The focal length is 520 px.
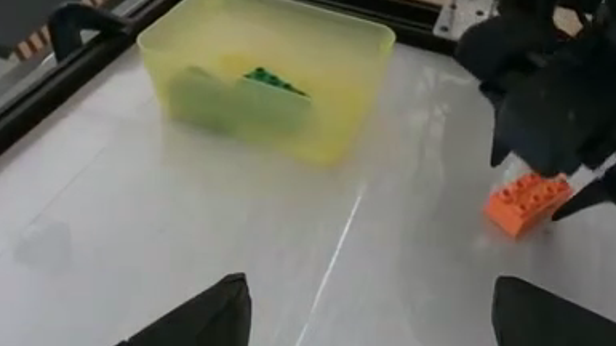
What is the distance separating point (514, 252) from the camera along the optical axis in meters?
0.366

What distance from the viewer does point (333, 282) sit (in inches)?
13.35

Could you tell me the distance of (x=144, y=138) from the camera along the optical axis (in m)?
0.432

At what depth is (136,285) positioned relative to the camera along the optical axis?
13.07 inches

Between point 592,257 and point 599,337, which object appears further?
point 592,257

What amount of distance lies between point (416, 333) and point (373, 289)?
0.041 metres

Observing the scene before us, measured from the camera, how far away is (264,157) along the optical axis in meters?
0.422

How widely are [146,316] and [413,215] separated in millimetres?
200

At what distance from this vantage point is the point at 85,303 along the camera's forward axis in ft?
1.053

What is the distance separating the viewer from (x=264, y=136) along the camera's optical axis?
1.400 feet

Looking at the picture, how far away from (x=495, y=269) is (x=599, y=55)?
0.512ft

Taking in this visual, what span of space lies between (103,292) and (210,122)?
170 millimetres

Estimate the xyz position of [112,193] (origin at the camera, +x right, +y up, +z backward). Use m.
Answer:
(-0.144, -0.015, -0.389)

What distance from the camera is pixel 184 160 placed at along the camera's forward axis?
1.366ft

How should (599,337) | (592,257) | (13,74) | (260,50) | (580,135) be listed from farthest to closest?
(13,74) → (260,50) → (592,257) → (580,135) → (599,337)

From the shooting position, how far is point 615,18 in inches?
10.33

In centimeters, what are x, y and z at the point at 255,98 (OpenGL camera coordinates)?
(-4.0, 5.7, -40.8)

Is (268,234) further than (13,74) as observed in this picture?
No

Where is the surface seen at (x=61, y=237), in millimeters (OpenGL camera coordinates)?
(-168, -45, -356)

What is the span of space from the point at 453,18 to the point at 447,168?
0.725 feet

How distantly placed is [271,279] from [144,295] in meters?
0.080

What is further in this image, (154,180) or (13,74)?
(13,74)

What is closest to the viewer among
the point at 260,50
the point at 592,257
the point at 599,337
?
the point at 599,337
